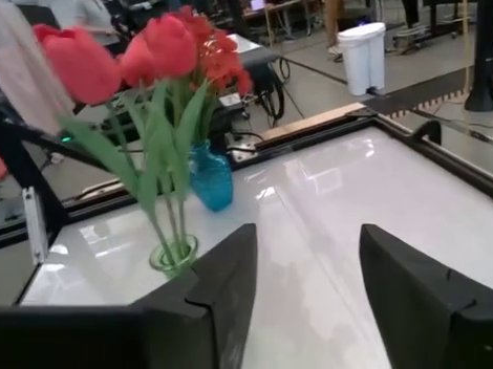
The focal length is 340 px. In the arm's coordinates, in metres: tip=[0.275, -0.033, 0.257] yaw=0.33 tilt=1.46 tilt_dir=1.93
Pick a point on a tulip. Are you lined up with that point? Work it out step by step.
Tulip: pixel (82, 63)
Spot straight below the gripper: below the image
Gap right in the image ≈ -0.110 m
Gap up in the image ≈ 0.115 m
Image right, in the arm's axes = (cos(yaw), sin(yaw)) = (cos(0.33), sin(0.33)) = (0.946, 0.324)
Image up, in the arm's axes = (-sin(yaw), cos(yaw)) = (-0.324, 0.946)
Move = gap right × image right + gap up × image up = -0.110 × (0.946, 0.324) + 0.115 × (-0.324, 0.946) = (-0.141, 0.073) m
Goal = tip + move = (0.275, -0.033) + (-0.141, 0.073) = (0.134, 0.040) m
Length of the move = √((-0.141)² + 0.073²) = 0.159 m
Lined up (within 0.02 m)? 0.159 ≥ 0.02, so no
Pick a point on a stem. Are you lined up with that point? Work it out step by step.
Stem: pixel (108, 103)
Spot straight below the gripper: below the image
Gap right in the image ≈ -0.115 m
Gap up in the image ≈ 0.133 m
Image right, in the arm's axes = (cos(yaw), sin(yaw)) = (cos(0.33), sin(0.33)) = (0.946, 0.324)
Image up, in the arm's axes = (-sin(yaw), cos(yaw)) = (-0.324, 0.946)
Move = gap right × image right + gap up × image up = -0.115 × (0.946, 0.324) + 0.133 × (-0.324, 0.946) = (-0.152, 0.089) m
Goal = tip + move = (0.275, -0.033) + (-0.152, 0.089) = (0.123, 0.056) m
Length of the move = √((-0.152)² + 0.089²) = 0.176 m
Lined up (within 0.02 m)? 0.176 ≥ 0.02, so no
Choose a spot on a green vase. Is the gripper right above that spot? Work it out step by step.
Green vase: pixel (185, 248)
Spot straight below the gripper: below the image
Gap right in the image ≈ -0.134 m
Gap up in the image ≈ 0.181 m
Image right, in the arm's axes = (cos(yaw), sin(yaw)) = (cos(0.33), sin(0.33)) = (0.946, 0.324)
Image up, in the arm's axes = (-sin(yaw), cos(yaw)) = (-0.324, 0.946)
Move = gap right × image right + gap up × image up = -0.134 × (0.946, 0.324) + 0.181 × (-0.324, 0.946) = (-0.185, 0.128) m
Goal = tip + move = (0.275, -0.033) + (-0.185, 0.128) = (0.090, 0.095) m
Length of the move = √((-0.185)² + 0.128²) = 0.225 m
Lined up (within 0.02 m)? 0.225 ≥ 0.02, so no
